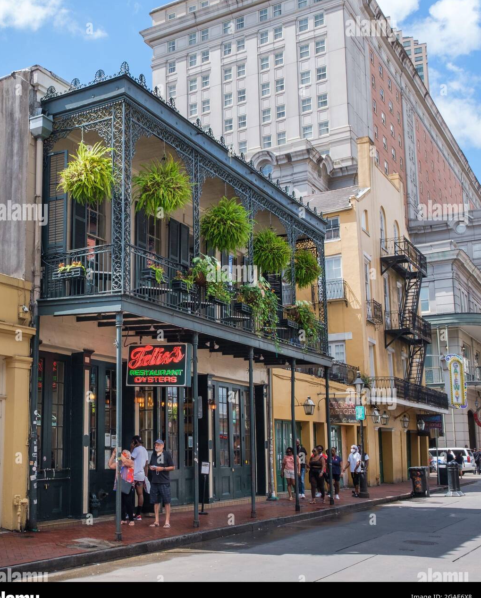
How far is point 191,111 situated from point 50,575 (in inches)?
2377

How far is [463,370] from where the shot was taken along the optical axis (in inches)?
1558

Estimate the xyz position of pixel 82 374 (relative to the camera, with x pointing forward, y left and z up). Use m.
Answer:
(13.68, 3.01, -1.43)

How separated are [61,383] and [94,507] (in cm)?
243

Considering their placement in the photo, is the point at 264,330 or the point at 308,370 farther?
the point at 308,370

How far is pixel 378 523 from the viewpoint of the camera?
14967mm

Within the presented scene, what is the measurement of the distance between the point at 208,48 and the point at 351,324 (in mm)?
43386

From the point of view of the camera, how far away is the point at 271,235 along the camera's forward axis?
1861 centimetres

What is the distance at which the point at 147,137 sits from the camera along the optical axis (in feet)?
44.5

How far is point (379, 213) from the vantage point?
33317 millimetres

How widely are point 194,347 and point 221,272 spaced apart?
6.58 ft

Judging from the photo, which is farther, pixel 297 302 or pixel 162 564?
pixel 297 302

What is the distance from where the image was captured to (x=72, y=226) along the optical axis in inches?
545

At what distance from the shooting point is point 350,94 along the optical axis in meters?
57.3

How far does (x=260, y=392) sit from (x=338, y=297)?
923 centimetres

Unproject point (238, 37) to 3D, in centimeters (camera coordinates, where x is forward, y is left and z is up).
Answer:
(6348, 21, 2310)

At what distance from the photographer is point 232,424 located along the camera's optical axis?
1965cm

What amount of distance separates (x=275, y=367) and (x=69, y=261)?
34.4ft

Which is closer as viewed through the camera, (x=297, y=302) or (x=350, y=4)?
(x=297, y=302)

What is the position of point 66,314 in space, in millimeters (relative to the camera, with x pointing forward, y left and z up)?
(12636, 3073, -275)

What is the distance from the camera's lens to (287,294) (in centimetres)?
2540
